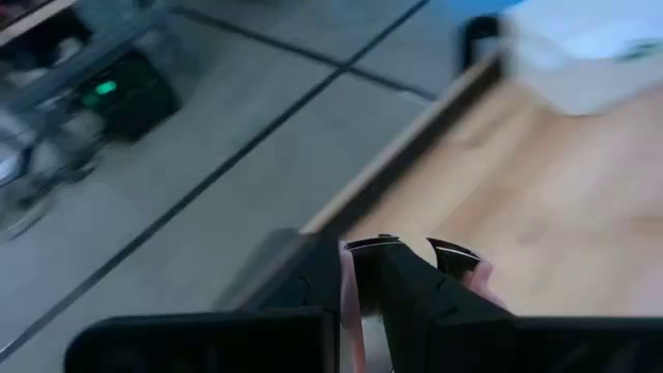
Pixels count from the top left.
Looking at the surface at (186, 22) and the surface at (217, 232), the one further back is the surface at (186, 22).
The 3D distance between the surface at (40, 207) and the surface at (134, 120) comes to 0.9m.
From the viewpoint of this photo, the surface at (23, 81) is 2.2m away.
